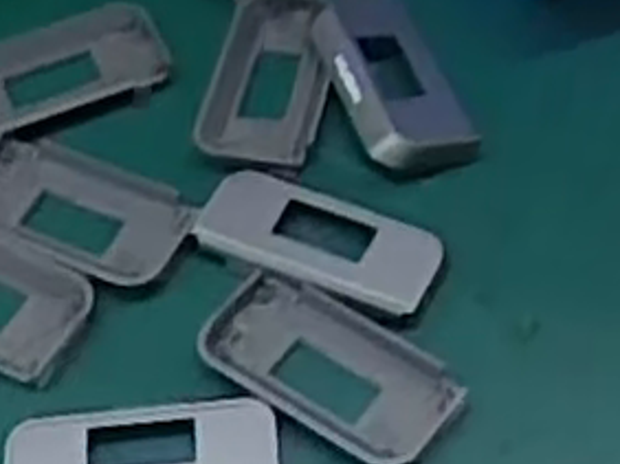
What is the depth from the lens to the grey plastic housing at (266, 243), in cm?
47.7
